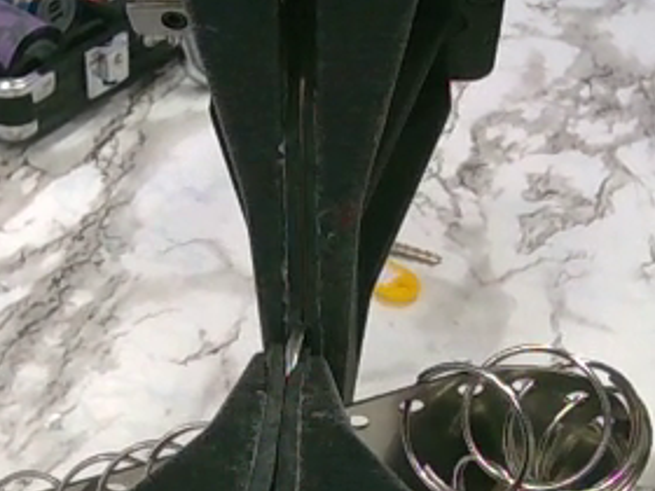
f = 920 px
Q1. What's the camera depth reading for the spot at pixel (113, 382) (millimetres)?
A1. 327 mm.

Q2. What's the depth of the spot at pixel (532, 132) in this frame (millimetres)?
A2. 496 mm.

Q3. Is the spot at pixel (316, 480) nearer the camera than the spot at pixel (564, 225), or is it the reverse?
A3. The spot at pixel (316, 480).

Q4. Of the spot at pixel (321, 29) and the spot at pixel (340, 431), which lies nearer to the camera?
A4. The spot at pixel (340, 431).

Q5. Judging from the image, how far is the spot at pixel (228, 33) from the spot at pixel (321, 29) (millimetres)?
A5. 14 mm.

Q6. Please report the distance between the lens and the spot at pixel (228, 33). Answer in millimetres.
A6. 139 mm.

